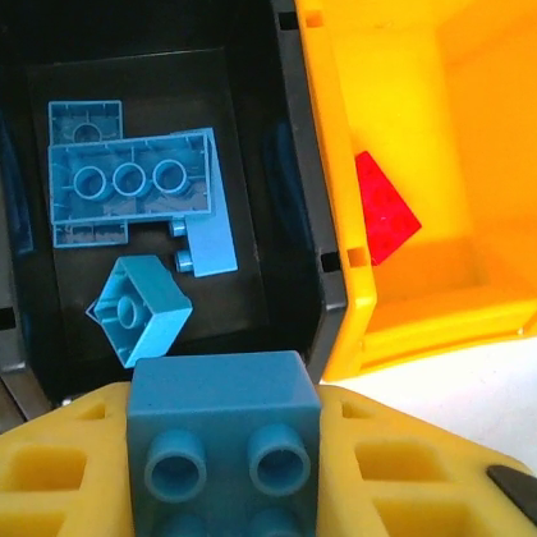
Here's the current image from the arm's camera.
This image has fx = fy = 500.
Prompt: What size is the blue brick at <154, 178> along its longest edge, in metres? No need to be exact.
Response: 0.06 m.

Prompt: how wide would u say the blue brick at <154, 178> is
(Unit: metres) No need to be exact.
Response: 0.03 m.

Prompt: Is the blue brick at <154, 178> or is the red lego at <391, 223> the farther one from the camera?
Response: The red lego.

